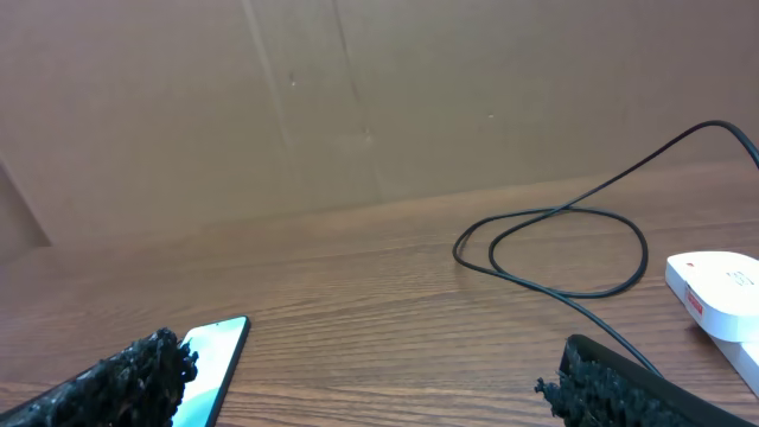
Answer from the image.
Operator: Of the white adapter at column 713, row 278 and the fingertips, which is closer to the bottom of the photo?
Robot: the fingertips
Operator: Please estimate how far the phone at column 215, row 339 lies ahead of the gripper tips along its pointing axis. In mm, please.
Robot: 243
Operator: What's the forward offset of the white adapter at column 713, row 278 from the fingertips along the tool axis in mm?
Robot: 171
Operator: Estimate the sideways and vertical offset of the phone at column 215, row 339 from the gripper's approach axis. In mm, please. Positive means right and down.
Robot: [-174, 224]
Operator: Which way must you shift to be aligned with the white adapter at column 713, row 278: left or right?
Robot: right
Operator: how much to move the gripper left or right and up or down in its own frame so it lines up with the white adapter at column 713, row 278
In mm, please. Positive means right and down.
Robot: [253, 94]
